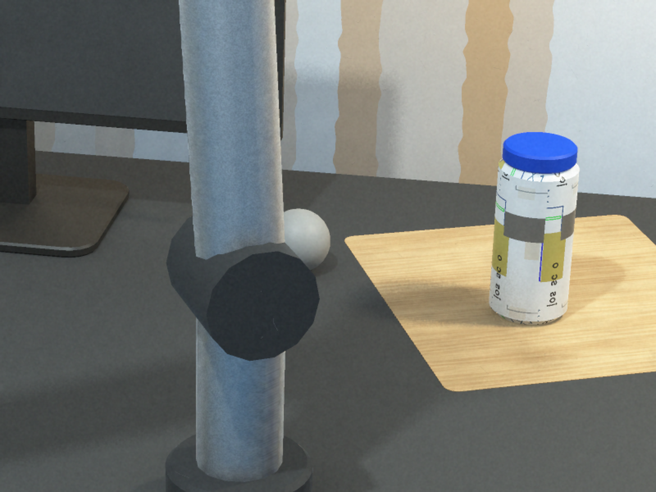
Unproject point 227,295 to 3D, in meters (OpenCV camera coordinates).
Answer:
(-0.065, 0.032, 1.297)

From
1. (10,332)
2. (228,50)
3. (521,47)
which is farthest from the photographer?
(521,47)

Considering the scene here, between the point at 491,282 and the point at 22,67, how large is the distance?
47.2 cm

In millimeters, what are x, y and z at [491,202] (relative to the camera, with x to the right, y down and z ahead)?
(159, -42, 1941)

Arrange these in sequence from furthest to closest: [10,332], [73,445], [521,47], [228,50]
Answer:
[521,47], [10,332], [73,445], [228,50]

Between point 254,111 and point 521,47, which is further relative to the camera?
point 521,47

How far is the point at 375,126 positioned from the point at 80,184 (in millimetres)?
399

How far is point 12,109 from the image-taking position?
183.0 centimetres

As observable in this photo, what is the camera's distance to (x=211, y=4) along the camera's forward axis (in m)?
1.23

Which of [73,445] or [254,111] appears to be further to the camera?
[73,445]

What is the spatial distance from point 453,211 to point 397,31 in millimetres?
304

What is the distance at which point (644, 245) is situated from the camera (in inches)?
73.08

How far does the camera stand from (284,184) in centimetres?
197.0

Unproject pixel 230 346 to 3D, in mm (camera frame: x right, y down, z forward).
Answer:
(-64, 66, 1313)

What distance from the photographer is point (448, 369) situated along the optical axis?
161.5cm

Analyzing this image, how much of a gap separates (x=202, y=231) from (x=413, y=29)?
879 mm

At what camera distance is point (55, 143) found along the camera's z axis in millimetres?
2249

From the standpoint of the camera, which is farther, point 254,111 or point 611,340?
point 611,340

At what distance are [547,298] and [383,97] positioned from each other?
55.1cm

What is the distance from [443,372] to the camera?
63.35 inches

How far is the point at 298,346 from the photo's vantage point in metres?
1.65

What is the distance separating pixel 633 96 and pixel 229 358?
92.3cm

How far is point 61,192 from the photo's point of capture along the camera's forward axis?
1907 millimetres
